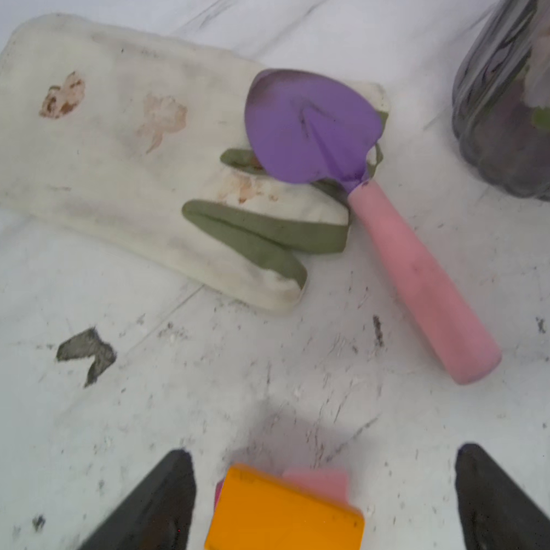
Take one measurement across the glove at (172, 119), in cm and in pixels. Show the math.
Real size ≈ 13.3 cm
Opposite edges: (121, 247), (202, 45)
Apparent size = √((202 − 121)² + (247 − 45)²) = 218 px
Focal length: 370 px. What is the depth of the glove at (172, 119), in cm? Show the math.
Distance from the camera = focal length × real size / apparent size = 370 × 13.3 / 218 = 22.6 cm
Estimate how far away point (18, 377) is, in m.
0.194
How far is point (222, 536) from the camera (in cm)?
14.3
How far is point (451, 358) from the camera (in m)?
0.168
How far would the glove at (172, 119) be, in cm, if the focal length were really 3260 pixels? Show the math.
Distance from the camera = focal length × real size / apparent size = 3260 × 13.3 / 218 = 198.9 cm
